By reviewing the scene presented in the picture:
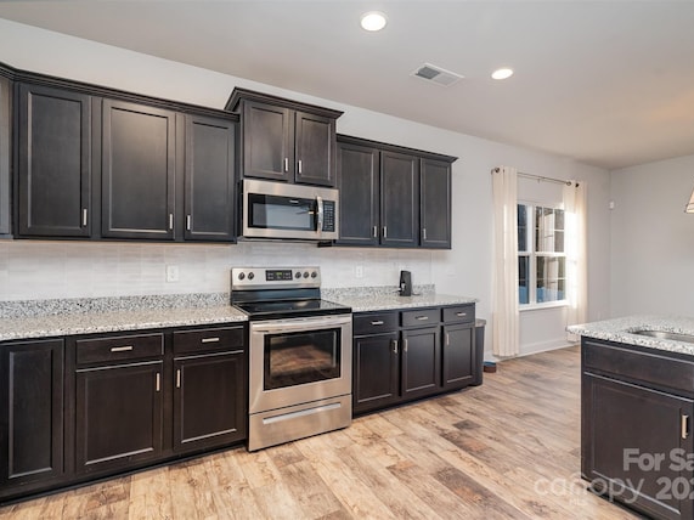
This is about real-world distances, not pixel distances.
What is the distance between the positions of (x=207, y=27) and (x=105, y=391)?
2.37m

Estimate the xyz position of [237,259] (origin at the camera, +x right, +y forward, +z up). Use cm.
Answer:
(-91, 308, 0)

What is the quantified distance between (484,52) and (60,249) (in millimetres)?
3267

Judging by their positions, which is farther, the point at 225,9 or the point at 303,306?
the point at 303,306

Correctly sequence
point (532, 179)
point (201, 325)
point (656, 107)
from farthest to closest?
point (532, 179) > point (656, 107) > point (201, 325)

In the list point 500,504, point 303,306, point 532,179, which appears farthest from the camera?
point 532,179

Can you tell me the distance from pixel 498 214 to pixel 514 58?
2.27 m

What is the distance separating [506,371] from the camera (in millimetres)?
4320

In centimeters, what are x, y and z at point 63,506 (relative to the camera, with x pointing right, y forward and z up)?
(-151, 200, -131)

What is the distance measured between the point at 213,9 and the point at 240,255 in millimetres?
1712

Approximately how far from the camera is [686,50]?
251cm

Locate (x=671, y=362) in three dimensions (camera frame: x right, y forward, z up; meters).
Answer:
(1.55, 1.69, -0.49)

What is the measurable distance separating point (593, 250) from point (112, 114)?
6623 mm

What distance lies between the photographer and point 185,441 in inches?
92.9

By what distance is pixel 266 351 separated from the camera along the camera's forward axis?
8.40ft

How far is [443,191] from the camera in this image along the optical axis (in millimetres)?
3833

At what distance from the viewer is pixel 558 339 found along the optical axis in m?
5.36

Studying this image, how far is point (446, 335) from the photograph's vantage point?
136 inches

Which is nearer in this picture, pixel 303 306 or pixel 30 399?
pixel 30 399

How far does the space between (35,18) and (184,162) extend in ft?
4.03

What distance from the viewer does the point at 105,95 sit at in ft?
7.77

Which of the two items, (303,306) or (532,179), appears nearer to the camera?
(303,306)

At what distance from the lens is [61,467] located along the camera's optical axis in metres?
2.08
